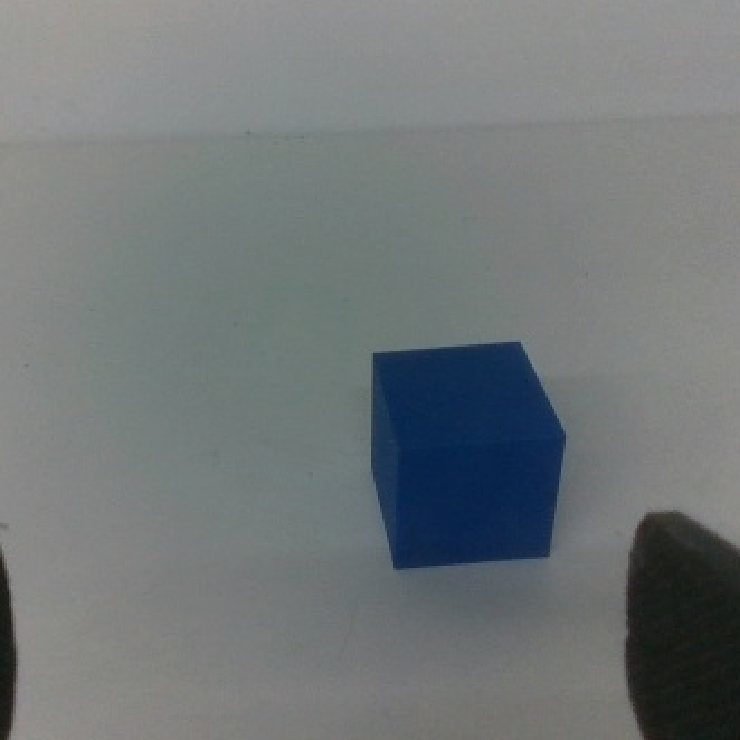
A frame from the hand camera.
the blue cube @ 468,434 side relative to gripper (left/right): Right
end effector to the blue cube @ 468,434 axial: 0.163 m
